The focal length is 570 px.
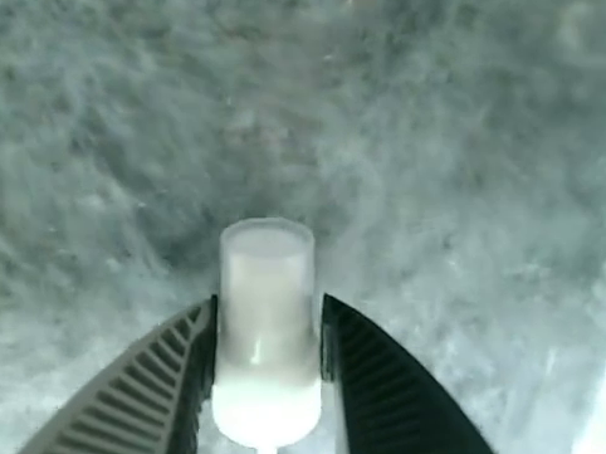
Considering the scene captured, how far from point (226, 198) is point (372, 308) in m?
0.049

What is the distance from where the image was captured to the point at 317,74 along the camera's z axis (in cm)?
12.0

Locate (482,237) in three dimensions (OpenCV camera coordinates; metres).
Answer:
(0.045, 0.003, 0.143)

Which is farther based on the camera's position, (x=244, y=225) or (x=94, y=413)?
(x=244, y=225)

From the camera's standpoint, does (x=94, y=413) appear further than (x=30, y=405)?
No

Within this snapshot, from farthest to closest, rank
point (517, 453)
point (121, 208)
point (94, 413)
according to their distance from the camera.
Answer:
1. point (517, 453)
2. point (121, 208)
3. point (94, 413)

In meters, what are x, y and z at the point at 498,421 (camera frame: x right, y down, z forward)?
(0.059, 0.058, 0.171)

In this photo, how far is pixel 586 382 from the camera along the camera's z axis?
17.0cm

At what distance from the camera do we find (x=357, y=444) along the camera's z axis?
8.6 centimetres

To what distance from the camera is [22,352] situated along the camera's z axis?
13.5 centimetres

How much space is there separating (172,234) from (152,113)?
28 mm

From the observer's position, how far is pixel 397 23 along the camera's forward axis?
0.118 meters

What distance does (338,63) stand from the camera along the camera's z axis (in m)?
0.120

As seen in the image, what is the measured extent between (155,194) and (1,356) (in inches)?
2.19

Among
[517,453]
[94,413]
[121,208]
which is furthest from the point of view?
[517,453]

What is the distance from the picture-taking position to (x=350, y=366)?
0.106 metres

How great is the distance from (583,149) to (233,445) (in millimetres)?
120

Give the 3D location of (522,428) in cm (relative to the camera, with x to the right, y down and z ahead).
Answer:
(6.7, 6.1, 17.3)

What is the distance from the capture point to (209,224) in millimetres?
130

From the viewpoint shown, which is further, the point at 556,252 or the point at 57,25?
the point at 556,252

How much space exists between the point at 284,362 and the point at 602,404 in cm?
11.4

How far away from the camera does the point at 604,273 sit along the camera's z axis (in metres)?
0.154

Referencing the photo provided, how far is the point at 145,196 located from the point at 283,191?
0.031 meters
